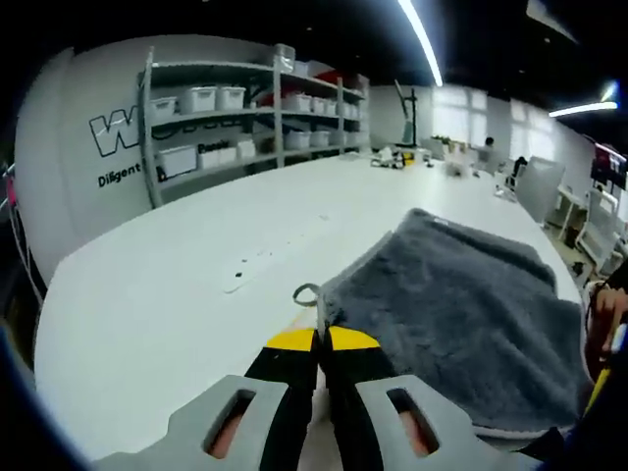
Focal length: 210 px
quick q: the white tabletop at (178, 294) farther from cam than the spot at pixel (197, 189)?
nope
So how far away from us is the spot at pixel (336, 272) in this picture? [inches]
10.7 in
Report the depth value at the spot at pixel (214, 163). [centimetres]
196.5 cm
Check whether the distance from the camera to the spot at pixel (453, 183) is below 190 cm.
yep
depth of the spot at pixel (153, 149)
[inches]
62.1 in
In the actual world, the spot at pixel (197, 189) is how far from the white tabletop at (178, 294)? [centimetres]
233.1 cm
